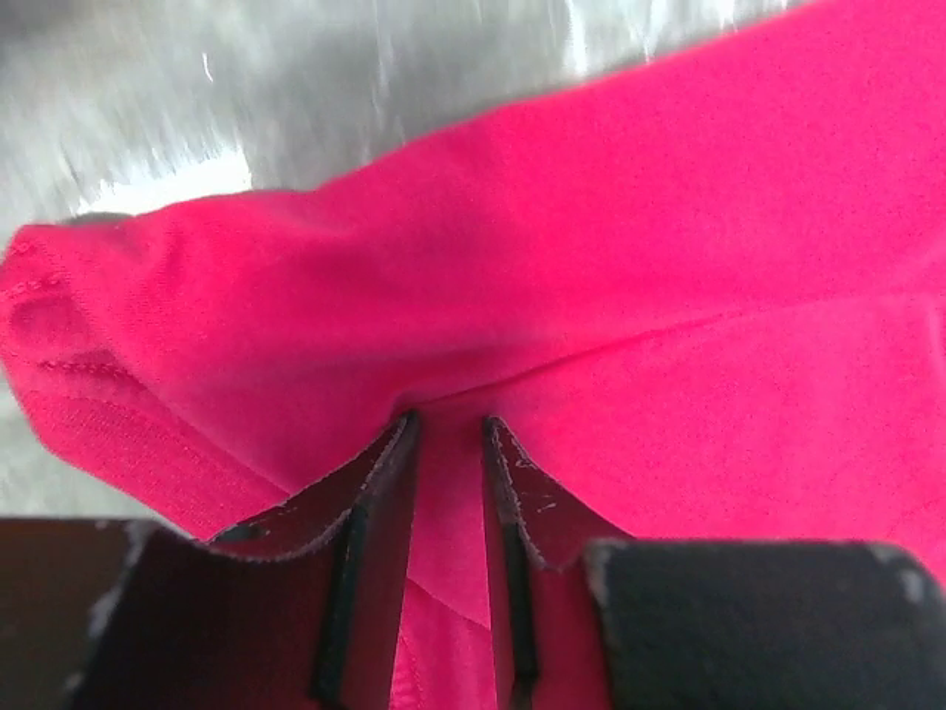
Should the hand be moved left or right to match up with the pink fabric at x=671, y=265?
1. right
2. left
1.
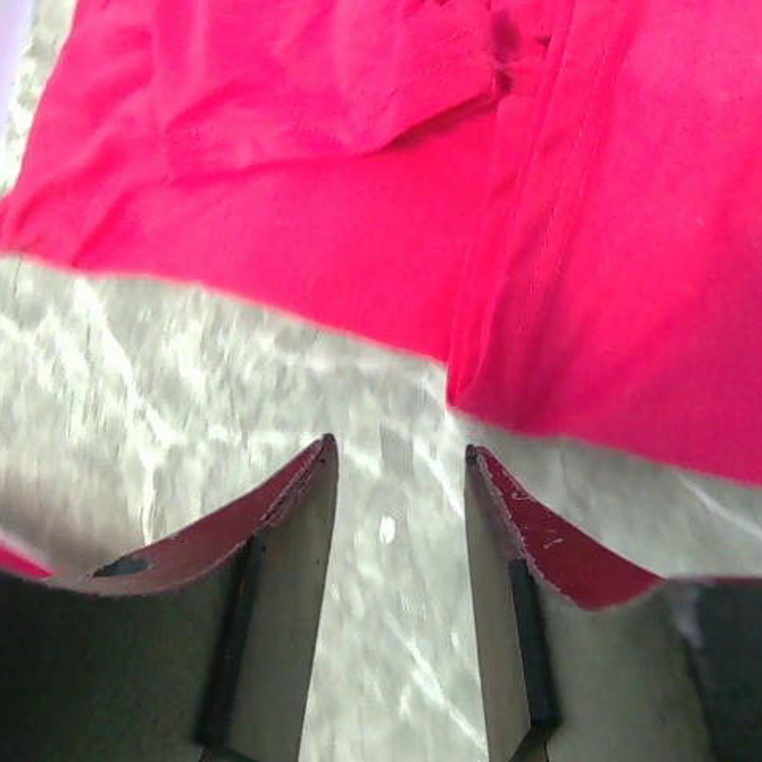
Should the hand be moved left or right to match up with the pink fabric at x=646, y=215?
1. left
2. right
2.
